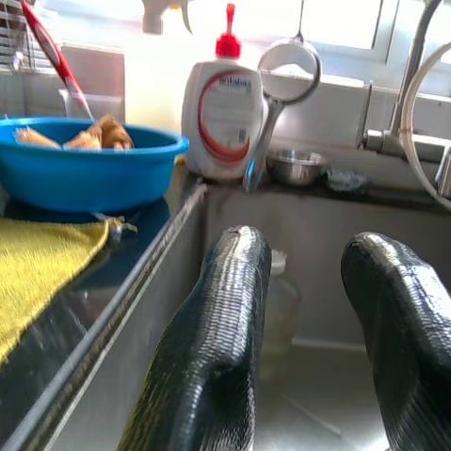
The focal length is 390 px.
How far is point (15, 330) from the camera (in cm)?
16.3
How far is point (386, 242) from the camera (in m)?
0.089
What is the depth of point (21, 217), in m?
0.276
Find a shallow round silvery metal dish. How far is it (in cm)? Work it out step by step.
Position in the image: (291, 167)
Endpoints: (266, 164), (323, 171)
Size in the image = √((323 − 266)² + (171 − 164)²) = 57 px
Actual size ≈ 7.1 cm
Depth = focal length × actual size / size in the image = 390 × 7.1 / 57 = 48.6 cm
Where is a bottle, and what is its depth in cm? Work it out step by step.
Position in the image: (221, 117)
Endpoints: (214, 178), (233, 34)
Size in the image = √((233 − 214)² + (178 − 34)²) = 145 px
Actual size ≈ 16.4 cm
Depth = focal length × actual size / size in the image = 390 × 16.4 / 145 = 44.1 cm
